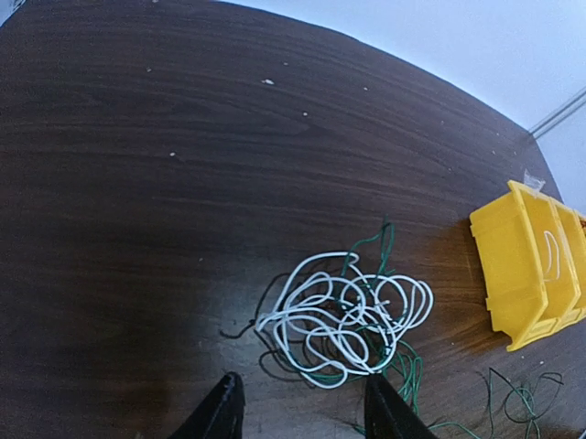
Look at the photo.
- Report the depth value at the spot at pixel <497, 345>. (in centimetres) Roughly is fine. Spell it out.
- Twenty-nine centimetres
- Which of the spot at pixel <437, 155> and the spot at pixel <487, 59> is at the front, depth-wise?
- The spot at pixel <437, 155>
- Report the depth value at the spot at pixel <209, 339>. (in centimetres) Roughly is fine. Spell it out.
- Nineteen centimetres
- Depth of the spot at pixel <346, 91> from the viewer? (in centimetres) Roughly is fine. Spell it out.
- Thirty-five centimetres
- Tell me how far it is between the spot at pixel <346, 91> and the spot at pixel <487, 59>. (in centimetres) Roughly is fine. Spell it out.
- Thirty-nine centimetres
